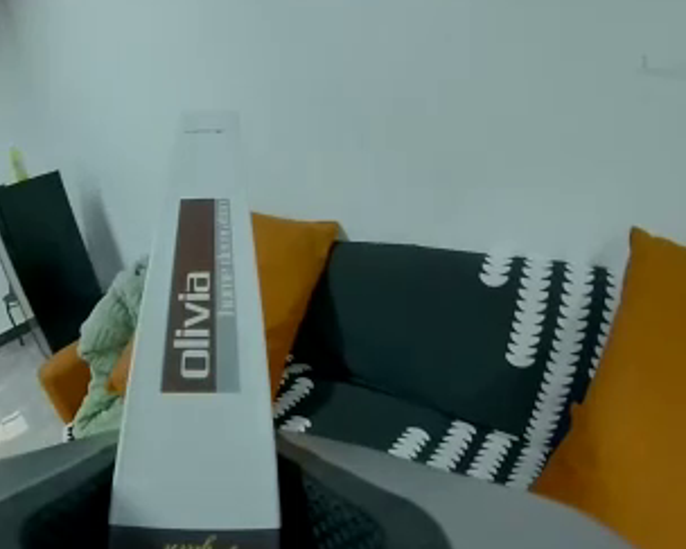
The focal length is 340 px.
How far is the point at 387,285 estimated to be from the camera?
2.284ft

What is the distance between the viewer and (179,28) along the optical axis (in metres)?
0.74

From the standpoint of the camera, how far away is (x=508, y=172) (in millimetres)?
564

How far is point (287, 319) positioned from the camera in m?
0.67

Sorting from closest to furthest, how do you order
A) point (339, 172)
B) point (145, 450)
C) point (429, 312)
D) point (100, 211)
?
1. point (145, 450)
2. point (429, 312)
3. point (339, 172)
4. point (100, 211)

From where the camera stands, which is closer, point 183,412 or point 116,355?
point 183,412

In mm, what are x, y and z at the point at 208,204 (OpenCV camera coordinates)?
(-48, -26, 117)

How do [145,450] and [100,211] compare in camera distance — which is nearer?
[145,450]

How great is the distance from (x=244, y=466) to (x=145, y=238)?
153.7 cm

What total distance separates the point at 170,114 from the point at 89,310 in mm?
1219

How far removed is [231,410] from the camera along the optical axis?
8.1cm

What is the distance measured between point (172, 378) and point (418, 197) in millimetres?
635

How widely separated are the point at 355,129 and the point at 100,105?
118.9 centimetres

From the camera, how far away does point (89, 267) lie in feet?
4.70

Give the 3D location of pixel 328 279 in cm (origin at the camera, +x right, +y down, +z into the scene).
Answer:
(-3.1, 1.0, 75.8)

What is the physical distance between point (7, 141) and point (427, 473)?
9.360 ft

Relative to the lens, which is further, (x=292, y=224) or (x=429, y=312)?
(x=292, y=224)

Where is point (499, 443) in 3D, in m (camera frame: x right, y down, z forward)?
(0.297, 0.296, 0.611)

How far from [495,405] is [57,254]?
5.870 ft

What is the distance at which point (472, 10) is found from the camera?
0.47m

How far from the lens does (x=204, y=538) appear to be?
0.199 ft

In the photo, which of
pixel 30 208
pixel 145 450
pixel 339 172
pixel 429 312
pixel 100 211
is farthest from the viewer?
pixel 100 211

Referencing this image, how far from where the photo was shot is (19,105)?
1.50 meters
